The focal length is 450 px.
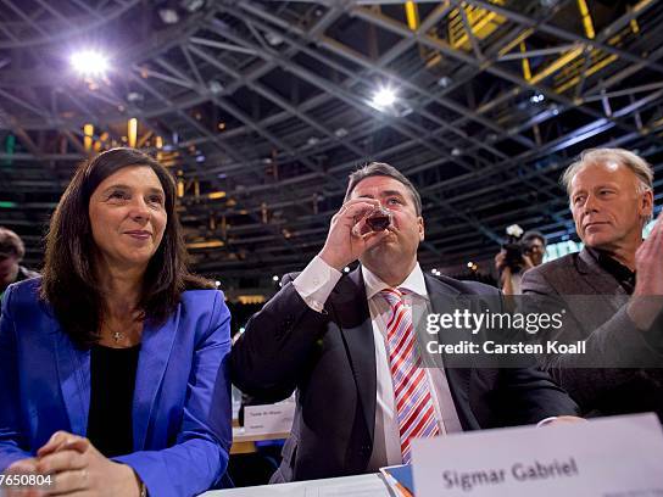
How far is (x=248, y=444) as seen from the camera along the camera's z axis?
2273mm

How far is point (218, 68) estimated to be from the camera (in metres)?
9.46

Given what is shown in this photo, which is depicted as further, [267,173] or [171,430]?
[267,173]

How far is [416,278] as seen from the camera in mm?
1501

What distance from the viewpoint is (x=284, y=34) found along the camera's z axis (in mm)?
7793

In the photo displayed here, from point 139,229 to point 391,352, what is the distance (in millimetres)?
796

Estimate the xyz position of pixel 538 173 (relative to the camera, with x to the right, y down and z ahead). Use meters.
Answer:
(5.14, -1.86, 11.07)

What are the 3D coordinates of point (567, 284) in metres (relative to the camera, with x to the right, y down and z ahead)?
(0.82, 0.12, 1.54)

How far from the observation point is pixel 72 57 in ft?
29.0

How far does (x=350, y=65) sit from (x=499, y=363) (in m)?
8.46

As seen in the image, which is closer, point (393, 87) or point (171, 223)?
point (171, 223)

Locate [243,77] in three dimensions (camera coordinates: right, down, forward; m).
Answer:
(-1.74, -3.38, 8.96)

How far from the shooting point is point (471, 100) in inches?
369

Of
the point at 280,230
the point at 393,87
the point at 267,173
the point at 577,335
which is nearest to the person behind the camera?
the point at 577,335

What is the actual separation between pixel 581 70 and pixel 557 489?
28.3 feet

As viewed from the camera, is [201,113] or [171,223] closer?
[171,223]

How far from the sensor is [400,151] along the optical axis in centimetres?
1169

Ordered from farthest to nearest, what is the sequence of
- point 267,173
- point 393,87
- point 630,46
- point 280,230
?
1. point 280,230
2. point 267,173
3. point 393,87
4. point 630,46

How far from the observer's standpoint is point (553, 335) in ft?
4.55

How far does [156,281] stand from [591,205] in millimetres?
1453

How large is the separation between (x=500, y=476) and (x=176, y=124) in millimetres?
11905

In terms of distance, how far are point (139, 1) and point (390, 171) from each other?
821cm

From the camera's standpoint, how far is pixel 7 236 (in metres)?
2.81
